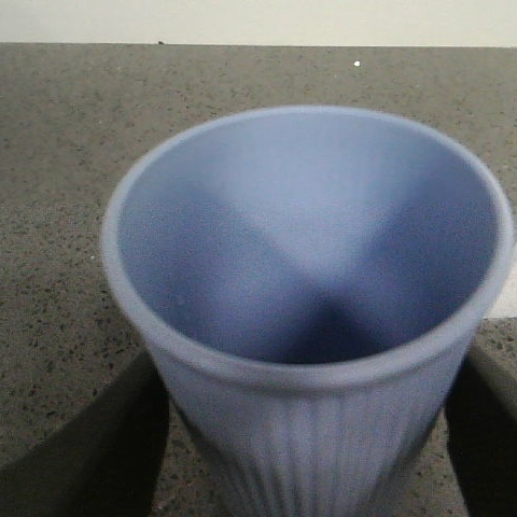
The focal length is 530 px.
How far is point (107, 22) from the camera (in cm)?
40.8
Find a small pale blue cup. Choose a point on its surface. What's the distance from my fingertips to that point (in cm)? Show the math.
Where the fingertips would meet: pixel (314, 390), depth ≈ 11.7 cm
Small pale blue cup: pixel (308, 257), depth ≈ 16.7 cm
Forward = object depth - fingertip depth = 16.7 - 11.7 = 5.0 cm
Right of the fingertips ≈ -0.1 cm
Down from the fingertips ≈ -2.8 cm
Distance = sqrt(forward^2 + right^2 + down^2) = sqrt(5.0^2 + (-0.1)^2 + (-2.8)^2) = 5.7 cm
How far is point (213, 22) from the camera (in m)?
0.421
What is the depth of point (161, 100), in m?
0.353
